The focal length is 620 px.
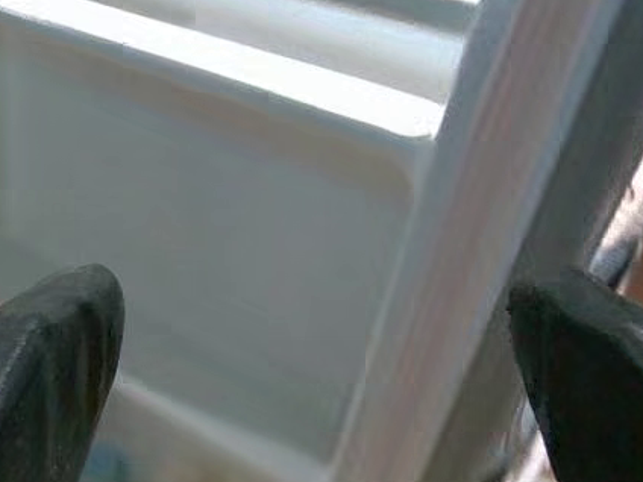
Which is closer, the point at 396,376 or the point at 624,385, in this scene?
the point at 624,385

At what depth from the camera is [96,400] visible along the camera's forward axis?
9.1cm

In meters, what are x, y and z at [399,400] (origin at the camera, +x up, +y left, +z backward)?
(-0.071, -0.034, -0.278)

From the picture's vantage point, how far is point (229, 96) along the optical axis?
27.8 cm

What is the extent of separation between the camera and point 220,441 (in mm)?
351

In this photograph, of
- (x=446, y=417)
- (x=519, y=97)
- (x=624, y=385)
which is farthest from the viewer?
(x=446, y=417)

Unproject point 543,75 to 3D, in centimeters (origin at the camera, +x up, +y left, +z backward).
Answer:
(5.6, -7.4, -21.5)

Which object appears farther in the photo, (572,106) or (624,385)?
(572,106)

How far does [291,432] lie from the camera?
356 millimetres

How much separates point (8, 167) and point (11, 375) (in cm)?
40.2

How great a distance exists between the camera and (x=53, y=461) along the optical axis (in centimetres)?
7.4

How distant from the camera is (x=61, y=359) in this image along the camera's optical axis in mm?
74

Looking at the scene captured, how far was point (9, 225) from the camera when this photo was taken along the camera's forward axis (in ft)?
1.43

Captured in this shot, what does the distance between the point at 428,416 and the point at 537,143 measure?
128 mm

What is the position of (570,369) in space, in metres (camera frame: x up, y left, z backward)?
(-0.017, -0.034, -0.087)

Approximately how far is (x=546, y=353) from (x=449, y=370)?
180 millimetres

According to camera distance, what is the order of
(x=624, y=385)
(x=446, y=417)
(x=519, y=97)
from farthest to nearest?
(x=446, y=417) → (x=519, y=97) → (x=624, y=385)

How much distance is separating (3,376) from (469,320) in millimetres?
218

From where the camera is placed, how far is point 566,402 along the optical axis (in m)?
0.09

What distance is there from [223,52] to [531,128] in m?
0.14

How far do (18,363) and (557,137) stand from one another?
0.21 meters

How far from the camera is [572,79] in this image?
22.1cm

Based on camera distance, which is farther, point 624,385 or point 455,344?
point 455,344
